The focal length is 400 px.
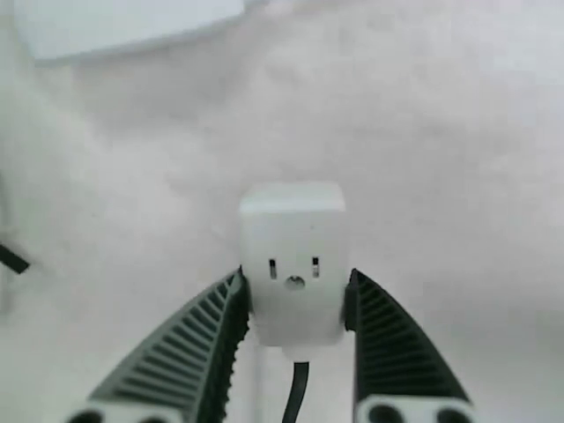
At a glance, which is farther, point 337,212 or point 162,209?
point 162,209

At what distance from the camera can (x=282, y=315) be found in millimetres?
120

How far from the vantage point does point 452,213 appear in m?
0.138

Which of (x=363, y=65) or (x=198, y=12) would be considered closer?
(x=198, y=12)

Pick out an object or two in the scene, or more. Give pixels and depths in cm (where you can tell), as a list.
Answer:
- dark lead (299, 397)
- white outlet socket (293, 239): 10.9 cm

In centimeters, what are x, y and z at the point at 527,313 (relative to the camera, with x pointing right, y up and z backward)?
(9.4, -3.9, -15.4)

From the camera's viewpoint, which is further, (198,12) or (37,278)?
(37,278)

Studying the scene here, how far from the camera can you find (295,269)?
11.3 centimetres

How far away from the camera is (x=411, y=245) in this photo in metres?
0.143

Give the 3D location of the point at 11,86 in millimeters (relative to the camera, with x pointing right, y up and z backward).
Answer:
(-85, 39, -124)

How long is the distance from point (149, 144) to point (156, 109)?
0.012 metres

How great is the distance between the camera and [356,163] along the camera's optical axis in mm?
132

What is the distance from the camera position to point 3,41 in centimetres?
11.9

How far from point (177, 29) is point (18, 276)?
0.119 m

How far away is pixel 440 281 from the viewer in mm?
149

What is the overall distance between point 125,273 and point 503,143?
0.140 metres

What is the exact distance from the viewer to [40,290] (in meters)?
0.155

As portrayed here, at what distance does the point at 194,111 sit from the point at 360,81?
2.07 inches
